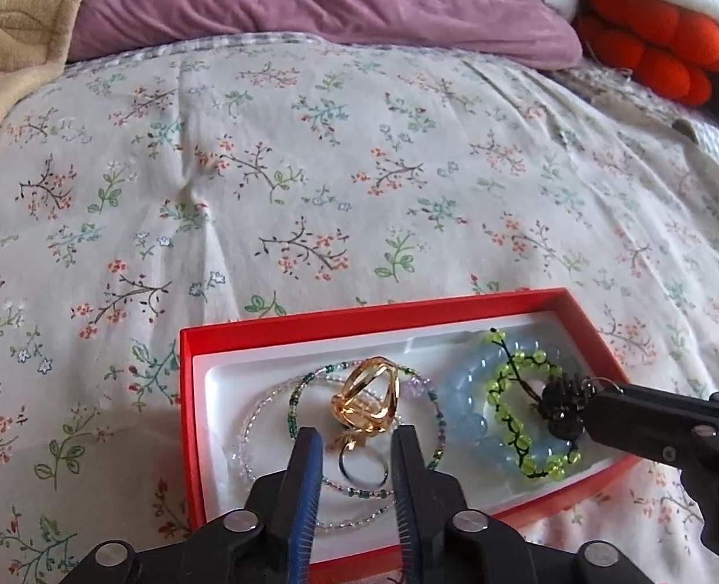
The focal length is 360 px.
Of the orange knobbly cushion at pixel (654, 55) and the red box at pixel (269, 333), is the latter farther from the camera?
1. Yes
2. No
2. No

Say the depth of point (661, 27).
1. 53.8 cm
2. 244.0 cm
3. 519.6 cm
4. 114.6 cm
1. 53.8 cm

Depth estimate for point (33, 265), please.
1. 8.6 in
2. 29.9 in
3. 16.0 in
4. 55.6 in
1. 8.6 in

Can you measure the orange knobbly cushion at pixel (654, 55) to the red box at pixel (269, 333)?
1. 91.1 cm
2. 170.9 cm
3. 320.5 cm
1. 91.1 cm

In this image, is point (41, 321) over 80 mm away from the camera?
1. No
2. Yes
2. Yes

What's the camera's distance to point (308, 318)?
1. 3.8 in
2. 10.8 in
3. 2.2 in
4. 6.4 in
4. 6.4 in

